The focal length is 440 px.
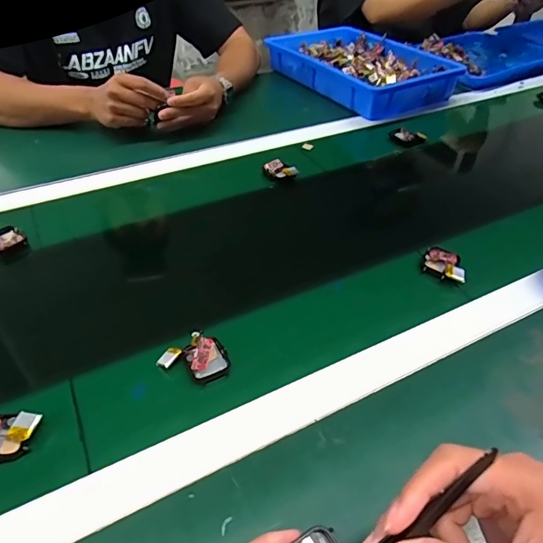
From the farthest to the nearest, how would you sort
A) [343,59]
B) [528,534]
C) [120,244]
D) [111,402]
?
[120,244] > [343,59] > [111,402] > [528,534]

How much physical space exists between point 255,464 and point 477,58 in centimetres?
113.1

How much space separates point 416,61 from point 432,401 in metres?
0.78

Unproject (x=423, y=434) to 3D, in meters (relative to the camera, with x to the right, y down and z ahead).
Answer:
(0.125, 0.134, 0.361)

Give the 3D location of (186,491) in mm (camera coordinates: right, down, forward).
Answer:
(-63, 163, 326)

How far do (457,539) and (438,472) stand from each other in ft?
0.16

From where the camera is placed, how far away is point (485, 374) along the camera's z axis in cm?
39.9

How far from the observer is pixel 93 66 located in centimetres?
90.0

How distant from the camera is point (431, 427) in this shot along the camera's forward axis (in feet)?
1.20

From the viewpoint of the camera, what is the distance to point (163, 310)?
1.16 meters

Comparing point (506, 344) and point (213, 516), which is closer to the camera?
point (213, 516)

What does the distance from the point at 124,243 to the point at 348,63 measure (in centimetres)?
68.0

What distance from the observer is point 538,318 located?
0.46 m

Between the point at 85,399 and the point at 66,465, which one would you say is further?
the point at 85,399

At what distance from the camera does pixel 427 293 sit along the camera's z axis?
507 millimetres

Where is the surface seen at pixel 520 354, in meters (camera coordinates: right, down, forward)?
(0.240, 0.080, 0.423)

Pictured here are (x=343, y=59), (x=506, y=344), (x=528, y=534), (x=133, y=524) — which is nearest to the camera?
(x=528, y=534)

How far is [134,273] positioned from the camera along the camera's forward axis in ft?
3.73

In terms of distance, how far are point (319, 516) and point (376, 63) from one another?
0.90m

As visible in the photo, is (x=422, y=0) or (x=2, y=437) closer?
(x=2, y=437)

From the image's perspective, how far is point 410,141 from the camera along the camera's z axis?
2.456ft

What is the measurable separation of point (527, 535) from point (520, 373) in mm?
216

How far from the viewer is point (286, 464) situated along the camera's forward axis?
0.34 metres
